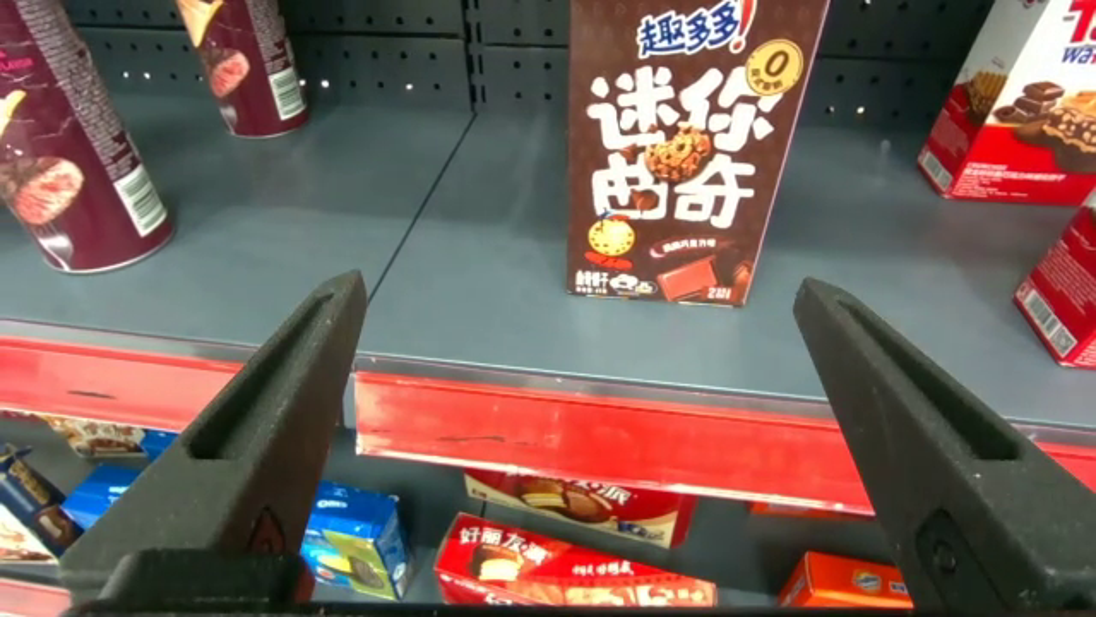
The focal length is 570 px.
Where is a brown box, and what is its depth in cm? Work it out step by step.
Position in the image: (696, 146)
Edges: (570, 146), (785, 152)
Size in pixels = √((785 - 570)² + (152 - 146)²) = 215 px
True size ≈ 8.3 cm
Distance = focal length × true size / size in pixels = 570 × 8.3 / 215 = 22.0 cm
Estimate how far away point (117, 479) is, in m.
0.524
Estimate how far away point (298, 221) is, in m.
0.336
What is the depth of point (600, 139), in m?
0.222
